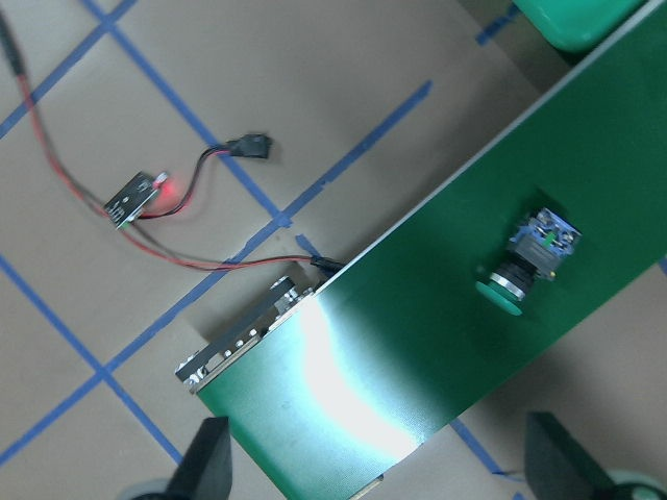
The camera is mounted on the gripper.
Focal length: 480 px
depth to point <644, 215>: 14.5 inches
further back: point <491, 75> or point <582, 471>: Point <491, 75>
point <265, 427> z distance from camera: 15.8 inches
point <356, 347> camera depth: 15.4 inches
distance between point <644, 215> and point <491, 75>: 6.9 inches
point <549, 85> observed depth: 17.0 inches
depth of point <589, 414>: 18.0 inches
